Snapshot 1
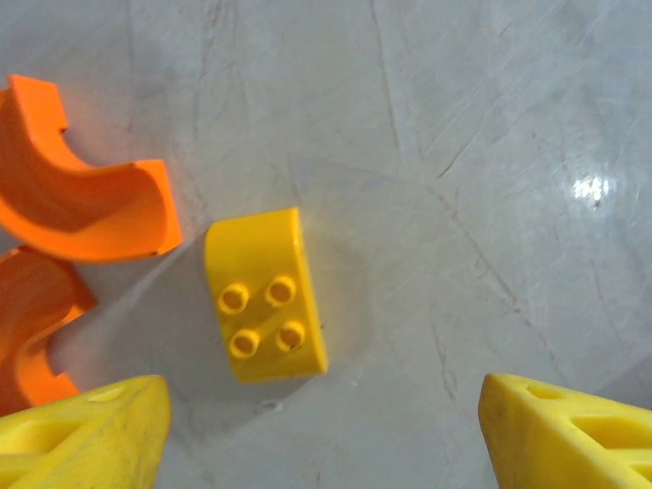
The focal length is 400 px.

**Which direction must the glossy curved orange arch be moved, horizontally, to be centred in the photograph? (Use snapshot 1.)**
right

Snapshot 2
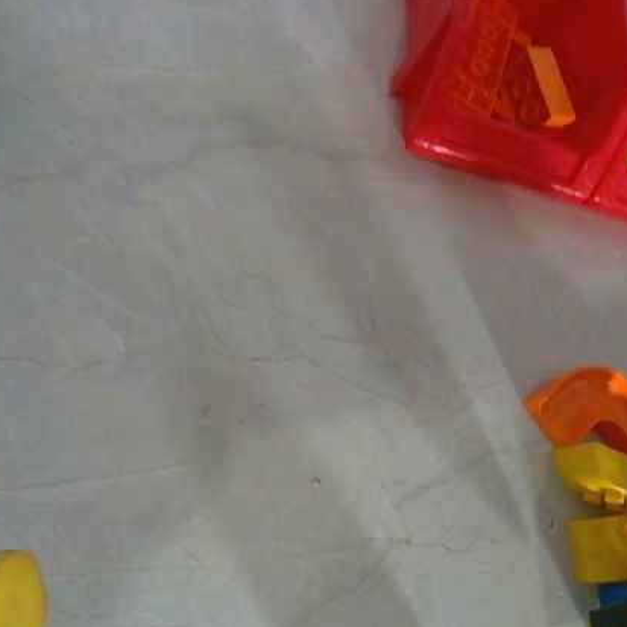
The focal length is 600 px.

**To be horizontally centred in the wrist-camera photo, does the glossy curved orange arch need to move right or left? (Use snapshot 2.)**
left

